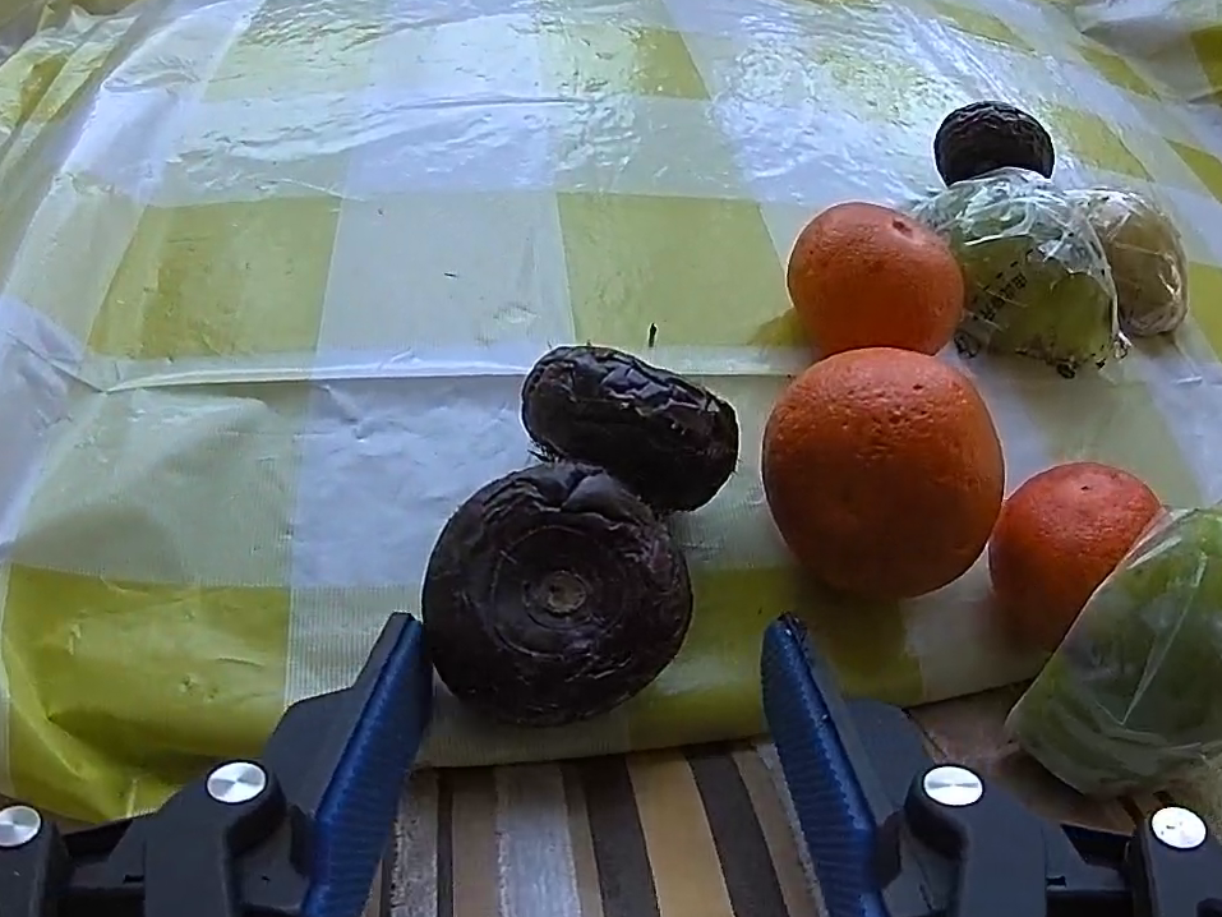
Q1. Is the big orange located at (882,442) nearer to the camera than the dark brown round fruit located at (981,137), or the other way round? Tell me briefly.
A1. the big orange

Q2. i wonder if the dark wrinkled fruit located at (556,581) is wider than 2 in
A2. no

Q3. What's the camera depth reading for the dark wrinkled fruit located at (556,581) (inches)? Tell me briefly.
A3. The dark wrinkled fruit located at (556,581) sits about 4 in away.

